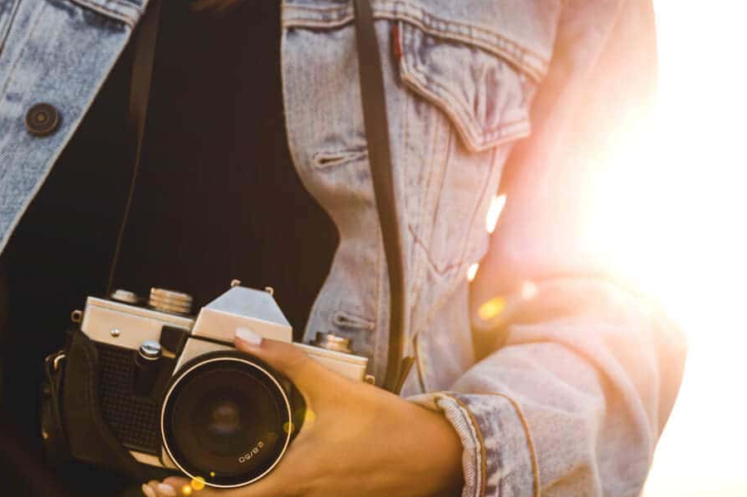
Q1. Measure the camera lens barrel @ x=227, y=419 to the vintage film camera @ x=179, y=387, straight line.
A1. Approx. 0.024 m.

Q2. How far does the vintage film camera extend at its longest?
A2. Approx. 0.135 m.

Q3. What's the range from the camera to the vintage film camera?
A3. Approx. 0.632 m.

